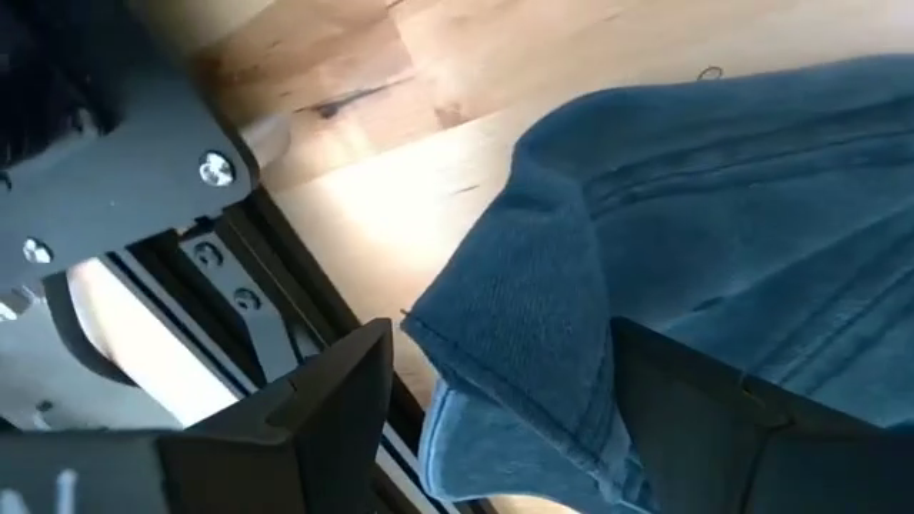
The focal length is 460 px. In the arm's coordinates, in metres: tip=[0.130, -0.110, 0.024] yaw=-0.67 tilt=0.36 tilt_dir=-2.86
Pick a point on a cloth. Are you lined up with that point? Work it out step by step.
Cloth: pixel (700, 212)
Going straight down, the gripper lands at: (503, 341)
Gap right in the picture ≈ 0.047 m
Gap up in the picture ≈ 0.018 m
Picture right, in the arm's axes = (cos(yaw), sin(yaw)) = (cos(-0.67), sin(-0.67)) = (0.784, -0.621)
Picture up, in the arm's axes = (-sin(yaw), cos(yaw)) = (0.621, 0.784)
Move = gap right × picture right + gap up × picture up = 0.047 × (0.784, -0.621) + 0.018 × (0.621, 0.784) = (0.048, -0.015) m
Goal = tip + move = (0.130, -0.110) + (0.048, -0.015) = (0.178, -0.125) m
Length of the move = √(0.048² + (-0.015)²) = 0.050 m
Lined up (within 0.02 m)? 0.050 ≥ 0.02, so no
